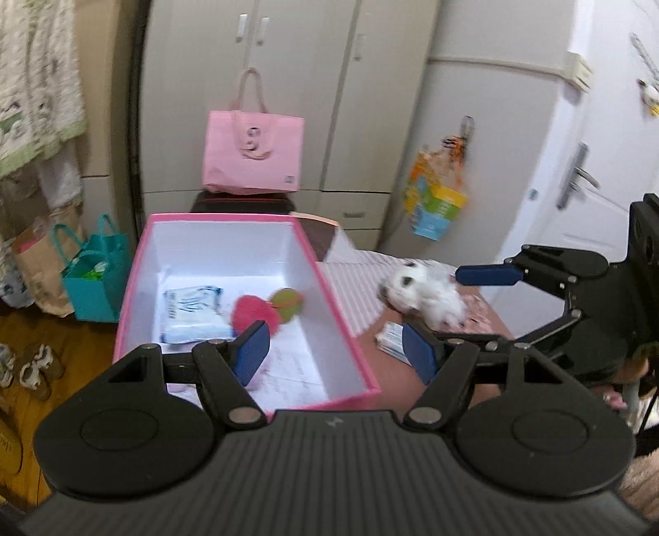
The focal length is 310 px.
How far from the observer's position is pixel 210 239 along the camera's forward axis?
1.349 feet

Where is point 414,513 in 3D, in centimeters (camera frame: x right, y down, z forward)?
(1.3, 4.1, 3.5)

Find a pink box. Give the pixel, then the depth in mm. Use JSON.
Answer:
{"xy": [136, 301], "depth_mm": 265}

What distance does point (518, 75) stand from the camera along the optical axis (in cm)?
67.7

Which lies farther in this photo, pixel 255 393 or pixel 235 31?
pixel 235 31

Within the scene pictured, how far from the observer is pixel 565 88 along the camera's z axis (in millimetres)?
541

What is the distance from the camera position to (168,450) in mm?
46

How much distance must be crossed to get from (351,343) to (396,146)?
1.156 m

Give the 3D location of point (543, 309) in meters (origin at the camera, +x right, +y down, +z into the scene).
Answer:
(0.881, 0.223, 1.056)

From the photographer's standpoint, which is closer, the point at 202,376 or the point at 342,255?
the point at 202,376

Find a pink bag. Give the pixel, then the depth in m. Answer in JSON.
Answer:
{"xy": [253, 153], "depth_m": 0.933}

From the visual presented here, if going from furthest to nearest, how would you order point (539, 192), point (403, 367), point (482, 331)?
point (539, 192)
point (482, 331)
point (403, 367)

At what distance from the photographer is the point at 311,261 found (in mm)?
366

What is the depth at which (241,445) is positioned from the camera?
0.050m

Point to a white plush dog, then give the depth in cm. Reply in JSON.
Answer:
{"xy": [424, 291], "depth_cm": 44.1}

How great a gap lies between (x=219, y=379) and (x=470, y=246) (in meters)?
0.977

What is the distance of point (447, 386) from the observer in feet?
0.230

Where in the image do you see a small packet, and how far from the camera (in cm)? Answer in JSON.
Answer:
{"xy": [391, 344], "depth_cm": 39.4}

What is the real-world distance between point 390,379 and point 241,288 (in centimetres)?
24.8

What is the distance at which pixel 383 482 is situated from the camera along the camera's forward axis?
42 mm

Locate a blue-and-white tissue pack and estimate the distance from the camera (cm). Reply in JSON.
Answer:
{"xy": [192, 313], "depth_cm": 32.2}

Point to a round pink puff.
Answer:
[251, 316]

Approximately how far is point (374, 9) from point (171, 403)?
125.0 centimetres
